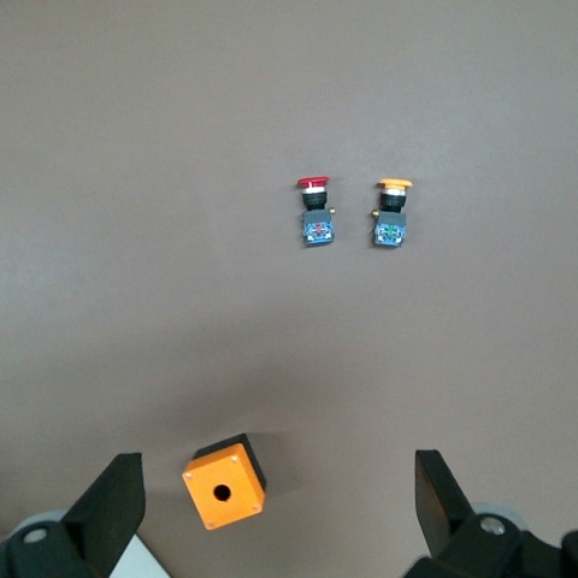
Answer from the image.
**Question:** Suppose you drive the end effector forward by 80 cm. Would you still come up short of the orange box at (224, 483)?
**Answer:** Nope.

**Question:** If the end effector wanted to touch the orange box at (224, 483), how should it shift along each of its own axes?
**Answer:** Left 8.6 cm / down 21.0 cm / forward 36.1 cm.

